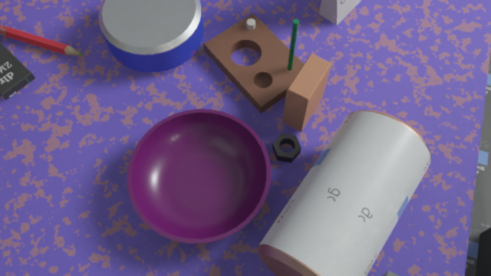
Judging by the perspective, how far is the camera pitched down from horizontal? ~64 degrees
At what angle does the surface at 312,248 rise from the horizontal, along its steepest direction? ~6 degrees
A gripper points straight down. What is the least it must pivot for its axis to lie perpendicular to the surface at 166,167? ~21 degrees
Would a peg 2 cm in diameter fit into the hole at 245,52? yes
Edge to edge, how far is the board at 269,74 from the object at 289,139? ~3 cm
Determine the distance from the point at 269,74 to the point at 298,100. ~6 cm
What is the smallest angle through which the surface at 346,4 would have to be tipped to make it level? ~79 degrees
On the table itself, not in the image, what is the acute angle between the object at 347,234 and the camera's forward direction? ~36 degrees
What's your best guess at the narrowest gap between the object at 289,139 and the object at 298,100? ~1 cm
